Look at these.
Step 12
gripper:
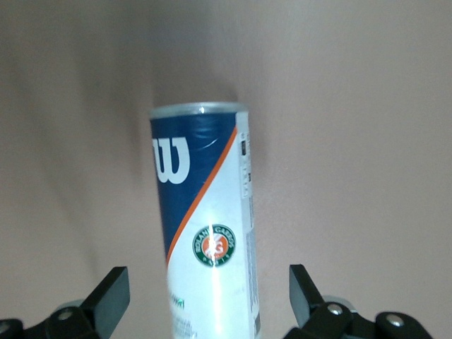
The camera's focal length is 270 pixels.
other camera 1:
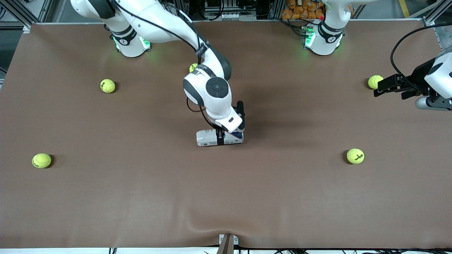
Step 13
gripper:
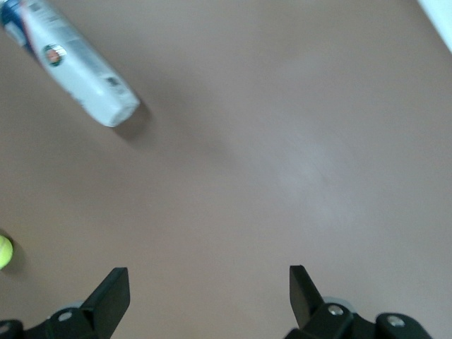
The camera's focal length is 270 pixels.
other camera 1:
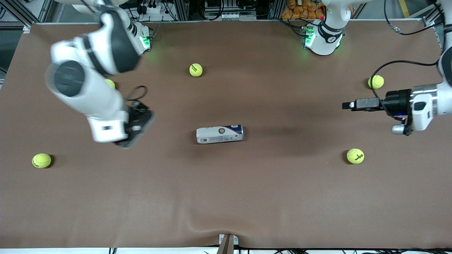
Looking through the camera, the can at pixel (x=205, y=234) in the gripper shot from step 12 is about 15.9 cm away.
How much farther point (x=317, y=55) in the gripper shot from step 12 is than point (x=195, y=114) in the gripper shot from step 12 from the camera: 7.6 cm.
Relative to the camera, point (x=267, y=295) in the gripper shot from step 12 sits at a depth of 26.9 cm.
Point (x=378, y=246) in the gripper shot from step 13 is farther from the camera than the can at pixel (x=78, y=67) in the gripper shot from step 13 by 13.3 cm.
